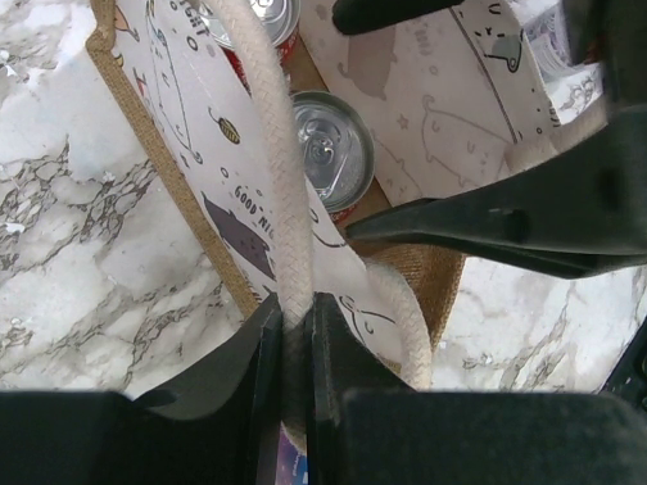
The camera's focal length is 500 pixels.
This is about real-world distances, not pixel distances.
Q1. What distance separates the point at column 274, row 9 from the point at column 143, row 338?
A1. 192 millimeters.

Q2. Please tell me the depth of the point at column 274, row 9 as seen from the camera.
A2. 215 millimeters.

Q3. Quick one: depth of the point at column 68, row 3?
A3. 288 millimeters.

Q4. From this vantage point, how far off is the point at column 313, row 73?
A4. 344 millimeters.

Q5. The point at column 40, row 34 — depth?
A5. 281 millimeters.

Q6. Which lies at the greater depth: the point at column 516, row 376 or the point at column 166, row 336?
A6. The point at column 516, row 376.

